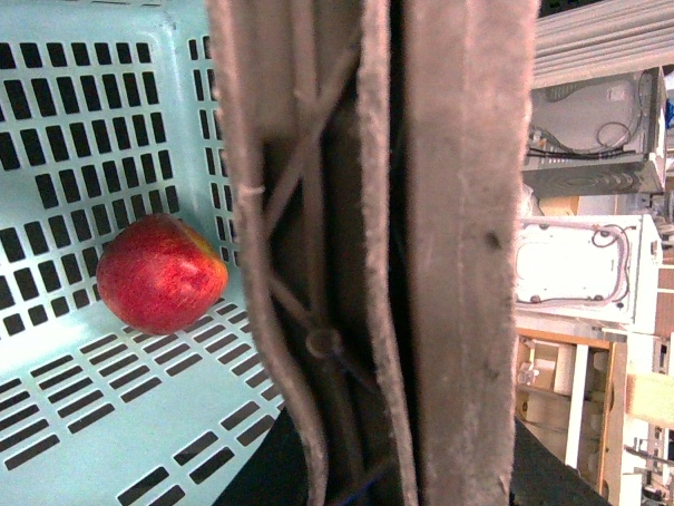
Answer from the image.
Which is more close to camera, point x=98, y=148 or point x=517, y=476?
Point x=517, y=476.
what is distance of the apple at x=160, y=274 to the camera
Roughly 0.261 m.
So how far away from us is point x=165, y=58 in this picture?
Roughly 0.293 m.
Can you see whether point x=95, y=472 or point x=98, y=370 is farther from the camera?
Point x=98, y=370.
Estimate how far from the lens point x=167, y=155 is.
Roughly 0.314 m.
